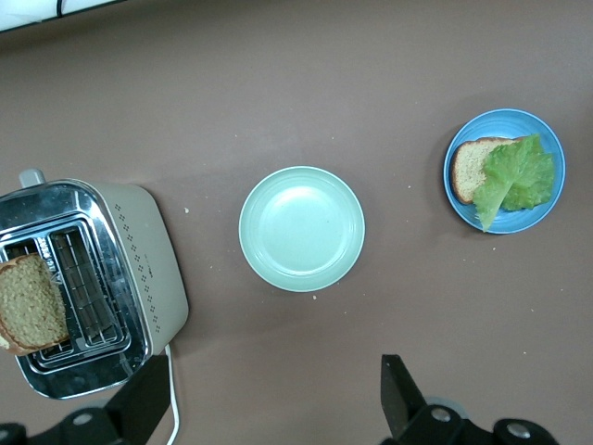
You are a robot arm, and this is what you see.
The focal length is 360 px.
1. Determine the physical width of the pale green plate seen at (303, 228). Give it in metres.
~0.200 metres.
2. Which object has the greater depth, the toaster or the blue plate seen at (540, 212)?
The blue plate.
